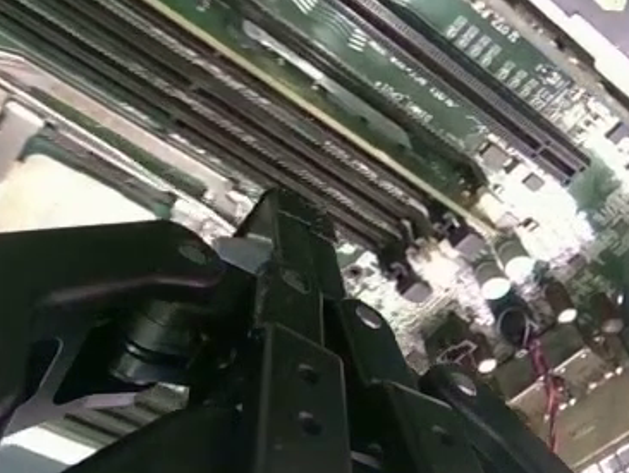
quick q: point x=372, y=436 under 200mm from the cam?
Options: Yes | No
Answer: Yes
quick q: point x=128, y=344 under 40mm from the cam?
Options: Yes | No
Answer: No
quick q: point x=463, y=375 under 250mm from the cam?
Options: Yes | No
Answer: Yes
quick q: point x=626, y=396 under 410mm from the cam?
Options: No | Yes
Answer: Yes
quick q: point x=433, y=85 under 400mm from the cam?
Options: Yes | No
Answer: Yes
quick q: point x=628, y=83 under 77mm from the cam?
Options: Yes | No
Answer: No
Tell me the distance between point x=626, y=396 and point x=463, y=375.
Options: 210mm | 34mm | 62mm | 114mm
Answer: 114mm
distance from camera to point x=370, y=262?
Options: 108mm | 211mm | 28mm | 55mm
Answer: 211mm
